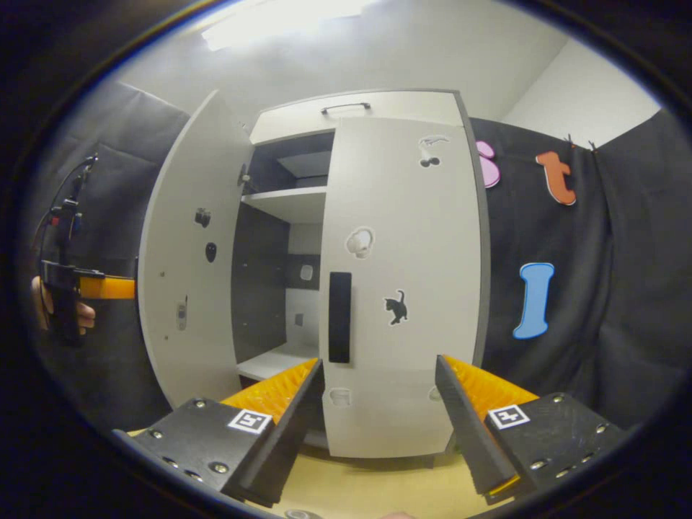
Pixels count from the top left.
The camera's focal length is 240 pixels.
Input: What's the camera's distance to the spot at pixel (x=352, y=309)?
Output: 36.5 centimetres
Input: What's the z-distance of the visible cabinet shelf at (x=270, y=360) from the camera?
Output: 52.5 centimetres
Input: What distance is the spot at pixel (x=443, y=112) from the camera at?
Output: 37.2 centimetres
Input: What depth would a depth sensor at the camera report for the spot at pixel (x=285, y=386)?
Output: 10.5 centimetres
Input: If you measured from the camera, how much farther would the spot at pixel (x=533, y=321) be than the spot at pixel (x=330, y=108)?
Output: 14.6 centimetres
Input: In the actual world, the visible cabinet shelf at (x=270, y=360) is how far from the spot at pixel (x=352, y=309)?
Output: 33.3 centimetres
